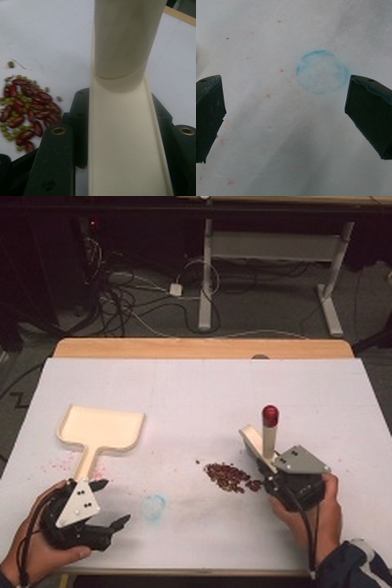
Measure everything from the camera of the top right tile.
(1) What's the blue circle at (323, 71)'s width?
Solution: 4.4 centimeters
